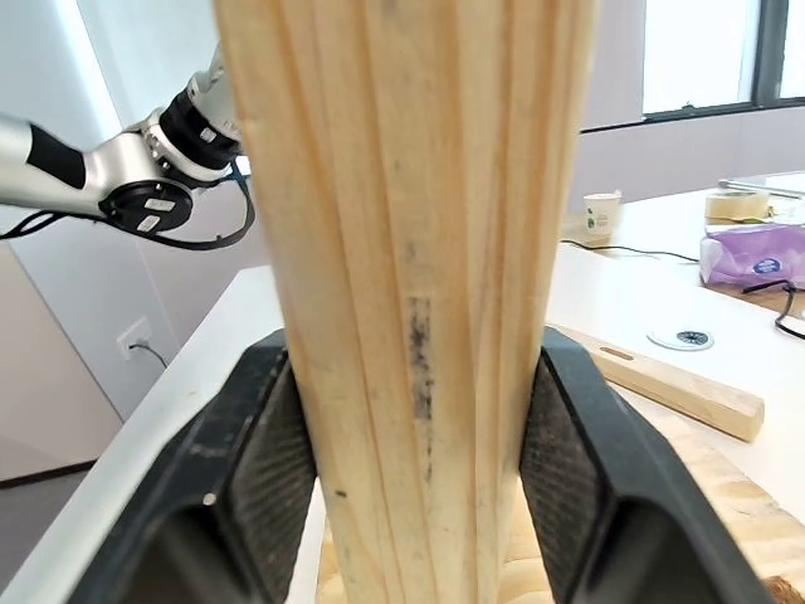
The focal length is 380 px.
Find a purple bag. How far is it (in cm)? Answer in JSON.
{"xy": [752, 254], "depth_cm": 49.6}
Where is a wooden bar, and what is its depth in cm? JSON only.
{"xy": [409, 126], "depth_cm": 5.1}
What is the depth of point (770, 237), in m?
0.490
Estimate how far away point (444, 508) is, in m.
0.076
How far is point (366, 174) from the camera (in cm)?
5.3
